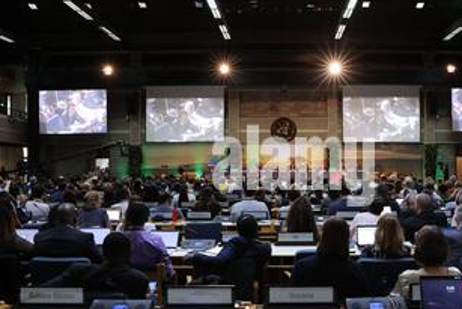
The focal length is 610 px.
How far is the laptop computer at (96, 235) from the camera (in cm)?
636.3
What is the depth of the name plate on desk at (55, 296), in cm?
341.6
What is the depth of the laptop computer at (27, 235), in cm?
635.7
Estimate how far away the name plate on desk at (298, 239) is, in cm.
636.3
